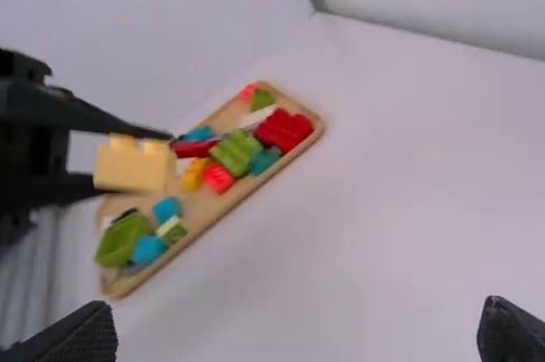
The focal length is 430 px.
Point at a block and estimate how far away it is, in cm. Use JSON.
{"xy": [168, 207], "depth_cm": 59.1}
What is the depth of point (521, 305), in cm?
30.3
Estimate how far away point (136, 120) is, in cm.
82.8
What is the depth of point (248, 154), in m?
0.588
